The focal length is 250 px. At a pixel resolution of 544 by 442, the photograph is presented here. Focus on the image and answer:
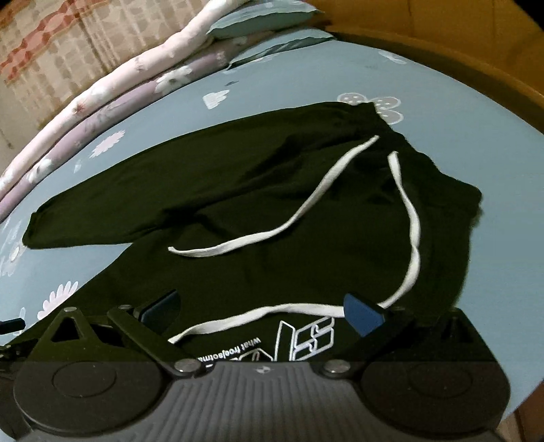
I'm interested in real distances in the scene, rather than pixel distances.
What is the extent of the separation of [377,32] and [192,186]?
0.732 m

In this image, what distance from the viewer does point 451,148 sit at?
0.831ft

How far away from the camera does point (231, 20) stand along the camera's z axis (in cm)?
66.2

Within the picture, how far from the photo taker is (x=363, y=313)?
108 millimetres

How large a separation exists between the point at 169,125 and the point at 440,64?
0.680 metres

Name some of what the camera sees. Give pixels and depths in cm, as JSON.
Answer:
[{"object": "pillow", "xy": [258, 17], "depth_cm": 66.8}, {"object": "white printed logo", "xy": [305, 343], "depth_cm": 17.7}]

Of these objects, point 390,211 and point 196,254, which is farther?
point 196,254

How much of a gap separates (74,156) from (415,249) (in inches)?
44.94

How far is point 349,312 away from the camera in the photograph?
0.122 meters

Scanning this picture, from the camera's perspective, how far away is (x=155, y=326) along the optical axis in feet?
0.318

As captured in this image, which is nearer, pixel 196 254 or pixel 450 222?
pixel 450 222

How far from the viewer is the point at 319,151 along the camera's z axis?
0.947 feet

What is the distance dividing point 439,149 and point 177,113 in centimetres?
60.6

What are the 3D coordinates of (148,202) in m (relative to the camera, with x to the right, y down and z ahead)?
(-0.177, -0.046, 0.349)

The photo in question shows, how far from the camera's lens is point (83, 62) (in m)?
1.429

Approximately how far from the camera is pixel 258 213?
0.851ft

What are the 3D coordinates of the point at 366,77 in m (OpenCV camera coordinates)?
(0.221, -0.343, 0.447)

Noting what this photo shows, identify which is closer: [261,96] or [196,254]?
[196,254]
